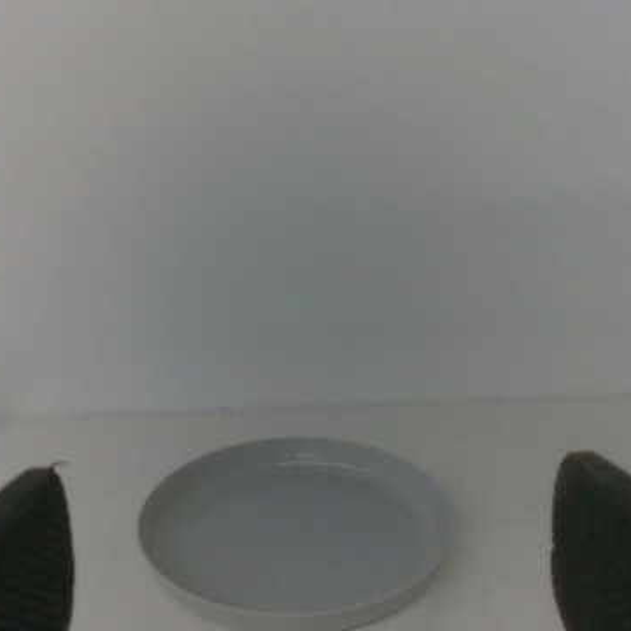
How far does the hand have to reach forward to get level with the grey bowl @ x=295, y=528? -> That'd be 299 mm.
